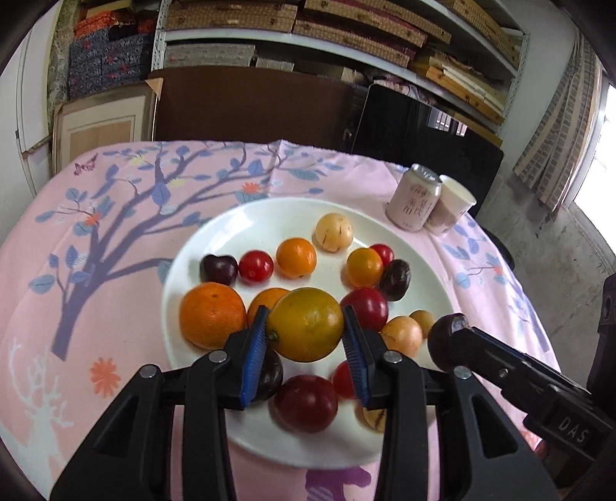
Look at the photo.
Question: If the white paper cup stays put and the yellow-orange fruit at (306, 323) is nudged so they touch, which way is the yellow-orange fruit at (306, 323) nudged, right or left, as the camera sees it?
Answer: right

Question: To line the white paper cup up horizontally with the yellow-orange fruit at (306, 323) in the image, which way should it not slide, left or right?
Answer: right

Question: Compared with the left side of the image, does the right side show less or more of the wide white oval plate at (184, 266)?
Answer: less

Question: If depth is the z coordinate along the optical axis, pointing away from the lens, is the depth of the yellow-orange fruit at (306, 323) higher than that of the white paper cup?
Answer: no

